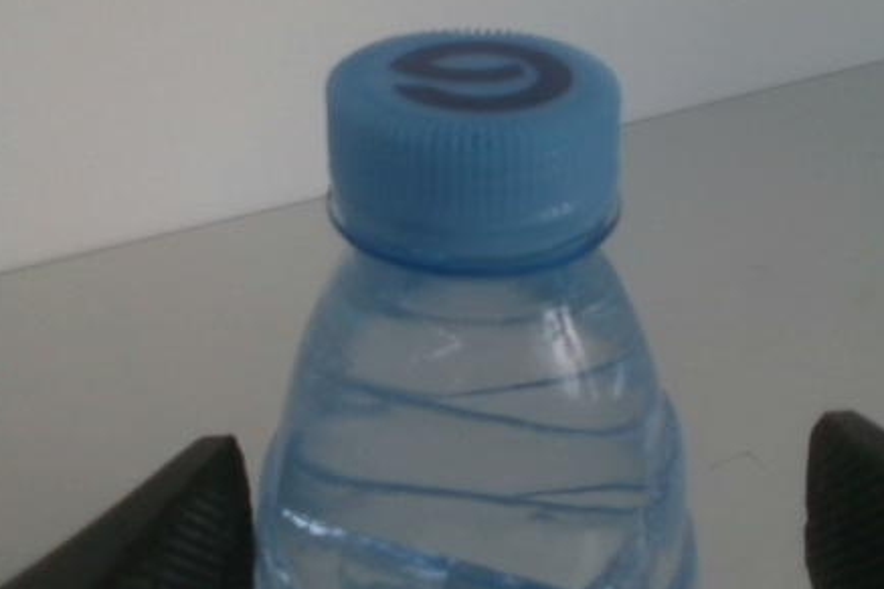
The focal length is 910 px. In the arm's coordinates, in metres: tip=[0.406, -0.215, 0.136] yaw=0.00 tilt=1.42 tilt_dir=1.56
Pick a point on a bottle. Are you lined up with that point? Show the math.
Bottle: at (474, 399)
Spot straight below the gripper: below the image
Gap right in the image ≈ -0.007 m
Gap up in the image ≈ 0.155 m
Image right, in the arm's axes = (cos(yaw), sin(yaw)) = (cos(0.00), sin(0.00)) = (1.000, 0.000)
Image up, in the arm's axes = (-sin(yaw), cos(yaw)) = (0.000, 1.000)
Move = gap right × image right + gap up × image up = -0.007 × (1.000, 0.000) + 0.155 × (0.000, 1.000) = (-0.007, 0.155) m
Target = tip + move = (0.406, -0.215) + (-0.007, 0.155) = (0.399, -0.060) m
Length of the move = √((-0.007)² + 0.155²) = 0.155 m
Lined up (within 0.02 m)? 0.155 ≥ 0.02, so no
